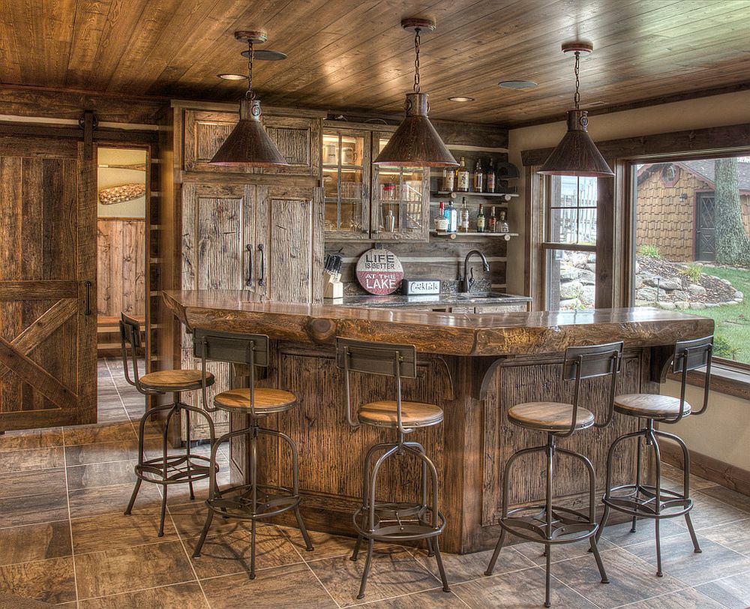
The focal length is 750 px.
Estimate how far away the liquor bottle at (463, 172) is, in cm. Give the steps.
Edges: (462, 156), (463, 192)
Physical size ~ 31.9 cm
Size in the image = sqrt((463 - 462)**2 + (192 - 156)**2) = 36 px
Distance from the camera = focal length * physical size / size in the image = 750 * 31.9 / 36 = 664.6 cm
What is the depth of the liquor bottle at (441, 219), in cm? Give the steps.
Edges: (441, 201), (441, 232)
Physical size ~ 28.1 cm
Size in the image = 232 - 201 = 31 px
Distance from the camera = focal length * physical size / size in the image = 750 * 28.1 / 31 = 679.8 cm
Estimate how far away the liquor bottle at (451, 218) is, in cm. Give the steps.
Edges: (450, 200), (452, 233)
Physical size ~ 30.0 cm
Size in the image = sqrt((452 - 450)**2 + (233 - 200)**2) = 33 px
Distance from the camera = focal length * physical size / size in the image = 750 * 30.0 / 33 = 681.8 cm
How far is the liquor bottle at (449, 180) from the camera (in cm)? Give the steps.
Edges: (450, 167), (448, 192)
Physical size ~ 22.7 cm
Size in the image = sqrt((450 - 448)**2 + (192 - 167)**2) = 25 px
Distance from the camera = focal length * physical size / size in the image = 750 * 22.7 / 25 = 681.0 cm
